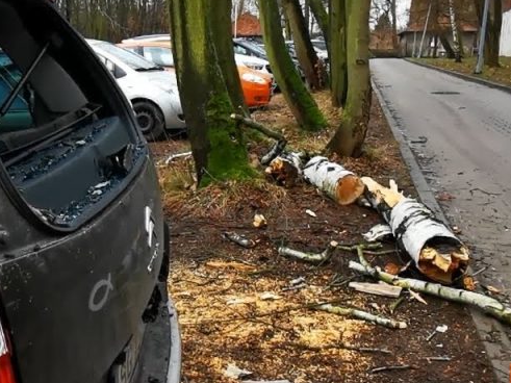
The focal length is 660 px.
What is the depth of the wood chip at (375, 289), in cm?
446.1
